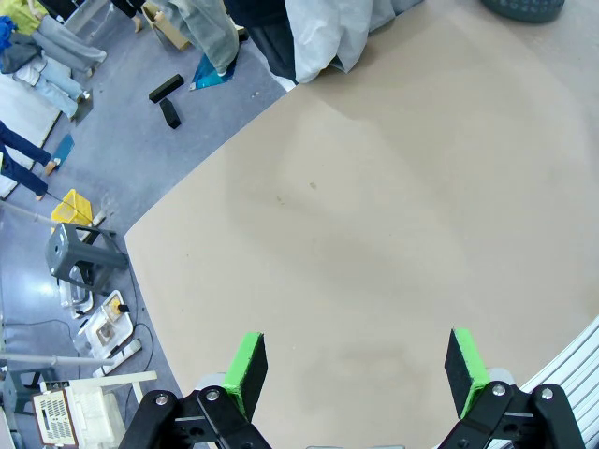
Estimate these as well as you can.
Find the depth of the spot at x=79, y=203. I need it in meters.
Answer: 2.044 m.
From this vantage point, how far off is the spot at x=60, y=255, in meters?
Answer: 1.505 m.
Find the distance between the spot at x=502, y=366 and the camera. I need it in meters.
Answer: 0.342 m.
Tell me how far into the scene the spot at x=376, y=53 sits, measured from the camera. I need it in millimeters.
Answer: 523 mm.
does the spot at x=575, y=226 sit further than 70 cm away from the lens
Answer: No.
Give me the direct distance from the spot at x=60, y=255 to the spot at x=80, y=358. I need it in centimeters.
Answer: 56.0 cm.
